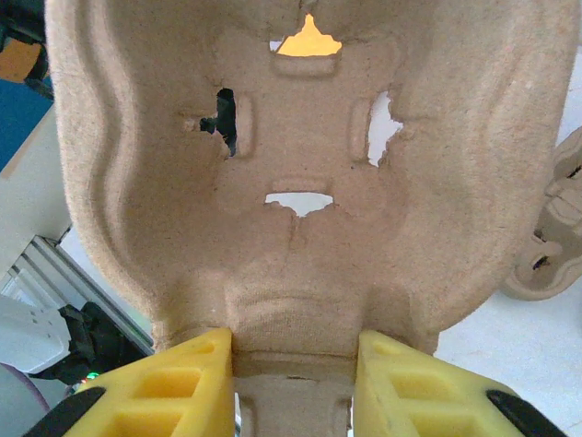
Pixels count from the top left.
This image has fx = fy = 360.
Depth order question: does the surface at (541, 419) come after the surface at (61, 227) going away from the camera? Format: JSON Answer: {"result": false}
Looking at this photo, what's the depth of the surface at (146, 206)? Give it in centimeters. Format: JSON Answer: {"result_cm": 8.9}
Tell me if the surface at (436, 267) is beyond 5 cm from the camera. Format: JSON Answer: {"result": true}
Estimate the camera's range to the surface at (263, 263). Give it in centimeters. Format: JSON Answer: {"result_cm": 9.5}
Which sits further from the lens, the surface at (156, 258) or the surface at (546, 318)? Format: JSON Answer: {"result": "surface at (546, 318)"}
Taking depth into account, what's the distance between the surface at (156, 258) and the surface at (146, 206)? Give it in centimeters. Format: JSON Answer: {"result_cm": 1.3}
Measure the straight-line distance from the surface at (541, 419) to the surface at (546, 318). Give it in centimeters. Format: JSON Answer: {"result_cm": 46.7}
